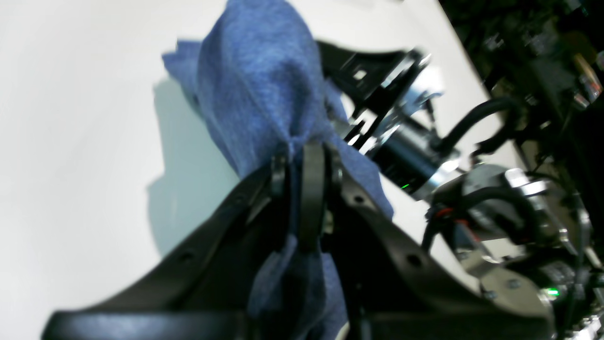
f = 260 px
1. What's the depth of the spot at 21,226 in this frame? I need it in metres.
0.194 m
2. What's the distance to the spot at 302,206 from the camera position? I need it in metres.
0.093 m
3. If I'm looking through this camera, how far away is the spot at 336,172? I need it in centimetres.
9.7 cm
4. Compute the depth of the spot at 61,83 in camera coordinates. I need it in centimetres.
24.3 cm
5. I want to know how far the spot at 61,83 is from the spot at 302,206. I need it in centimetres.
29.6 cm
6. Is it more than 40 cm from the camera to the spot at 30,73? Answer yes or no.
no
